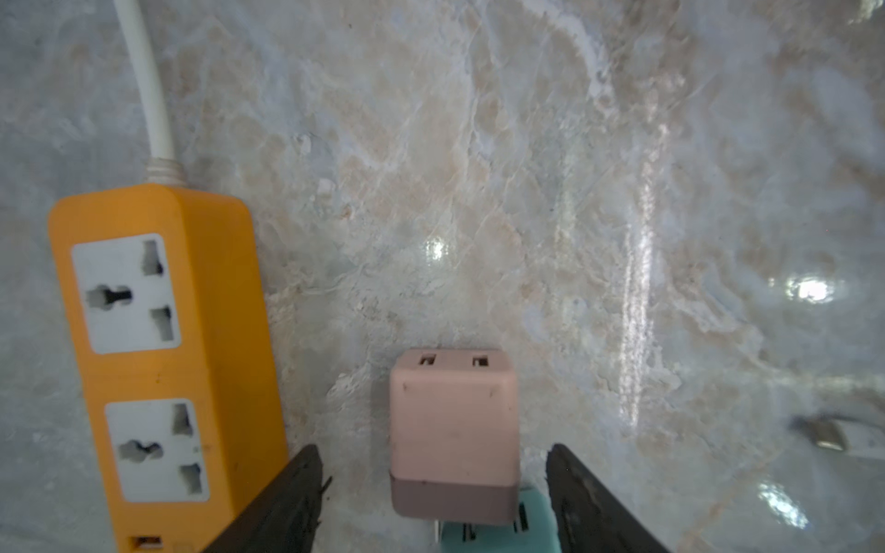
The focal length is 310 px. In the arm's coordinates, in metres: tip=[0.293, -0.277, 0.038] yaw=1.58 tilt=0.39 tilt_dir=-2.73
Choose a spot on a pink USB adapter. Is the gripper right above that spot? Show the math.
Pink USB adapter: pixel (454, 430)
Going straight down, the gripper lands at: (437, 453)
Error right in the picture ≈ 0.006 m
Error up in the picture ≈ 0.007 m
Picture right, in the arm's axes = (cos(yaw), sin(yaw)) = (cos(1.58), sin(1.58)) = (-0.009, 1.000)
Picture up, in the arm's axes = (-sin(yaw), cos(yaw)) = (-1.000, -0.009)
Move = error right × picture right + error up × picture up = 0.006 × (-0.009, 1.000) + 0.007 × (-1.000, -0.009) = (-0.007, 0.006) m
New position = tip + move = (0.293, -0.277) + (-0.007, 0.006) = (0.286, -0.271) m
Length of the move = √((-0.007)² + 0.006²) = 0.009 m
Lined up (within 0.02 m)? 0.009 < 0.02, so yes
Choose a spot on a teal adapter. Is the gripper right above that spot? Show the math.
Teal adapter: pixel (531, 507)
Going straight down, the gripper lands at: (437, 453)
Error right in the picture ≈ 0.032 m
Error up in the picture ≈ -0.028 m
Picture right, in the arm's axes = (cos(yaw), sin(yaw)) = (cos(1.58), sin(1.58)) = (-0.009, 1.000)
Picture up, in the arm's axes = (-sin(yaw), cos(yaw)) = (-1.000, -0.009)
Move = error right × picture right + error up × picture up = 0.032 × (-0.009, 1.000) + (-0.028) × (-1.000, -0.009) = (0.028, 0.032) m
New position = tip + move = (0.293, -0.277) + (0.028, 0.032) = (0.321, -0.245) m
Length of the move = √(0.028² + 0.032²) = 0.043 m
Lined up (within 0.02 m)? 0.043 ≥ 0.02, so no
